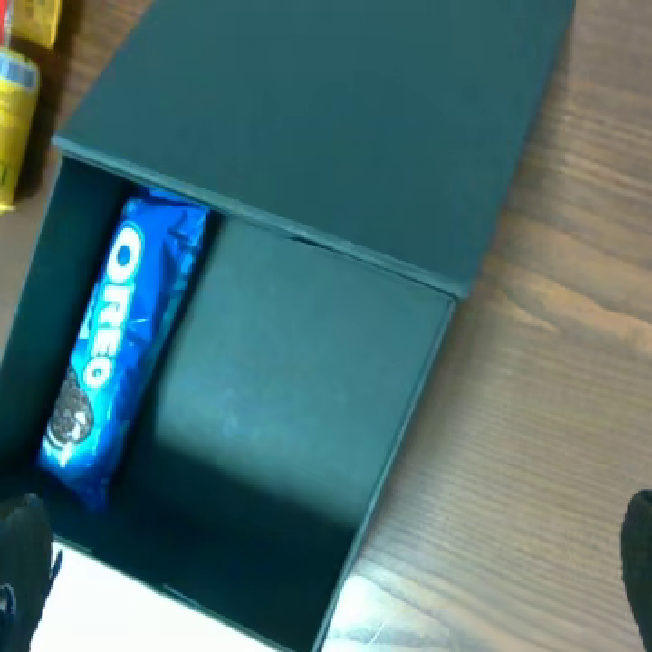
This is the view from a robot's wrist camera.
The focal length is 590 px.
Q: If the Oreo packet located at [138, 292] were picked up and set down at the lid, which way would it have moved across the image: left or right?
A: right
Q: From what you can see on screen, is the lid up or down from the Oreo packet?
A: up
